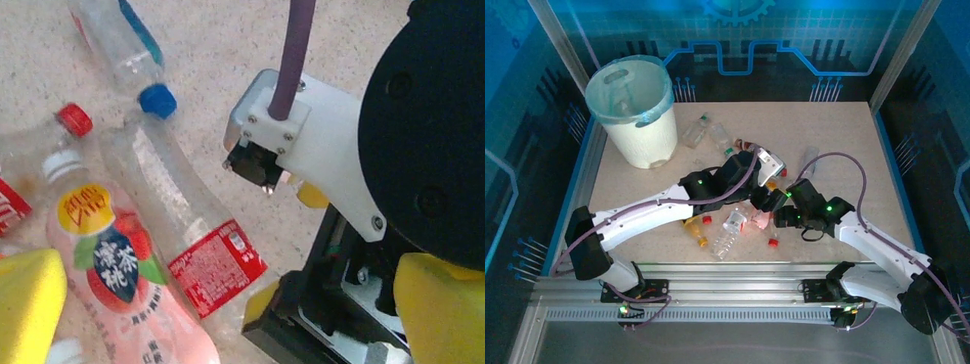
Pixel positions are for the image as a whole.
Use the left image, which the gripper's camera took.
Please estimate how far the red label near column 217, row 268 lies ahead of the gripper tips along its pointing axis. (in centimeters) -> 13.1 cm more.
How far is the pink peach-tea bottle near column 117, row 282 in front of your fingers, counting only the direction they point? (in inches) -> Estimated 4.5 in.
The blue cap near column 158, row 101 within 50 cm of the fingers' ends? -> yes
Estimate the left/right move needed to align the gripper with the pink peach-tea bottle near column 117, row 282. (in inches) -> About 2.8 in to the left.
